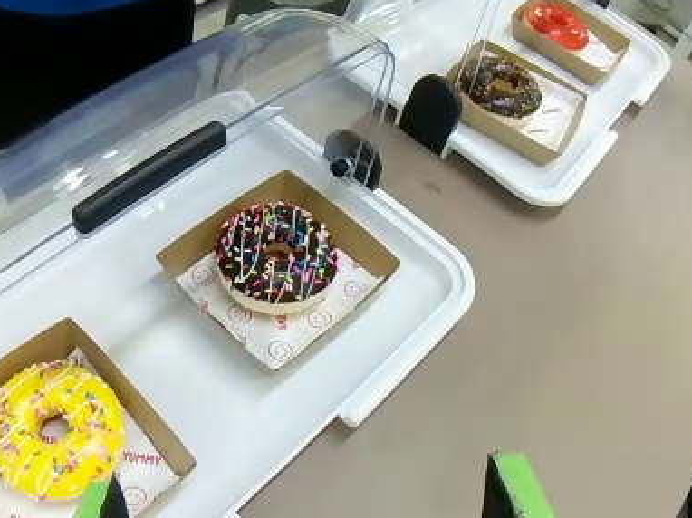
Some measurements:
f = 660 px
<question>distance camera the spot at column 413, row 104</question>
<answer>approximately 62.3cm</answer>
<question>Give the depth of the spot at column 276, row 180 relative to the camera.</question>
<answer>approximately 53.9cm</answer>
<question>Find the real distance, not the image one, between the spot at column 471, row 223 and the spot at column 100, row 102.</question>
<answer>approximately 35.5cm</answer>
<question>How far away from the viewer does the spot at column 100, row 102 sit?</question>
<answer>approximately 37.1cm</answer>
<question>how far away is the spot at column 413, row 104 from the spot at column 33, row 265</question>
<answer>approximately 43.1cm</answer>
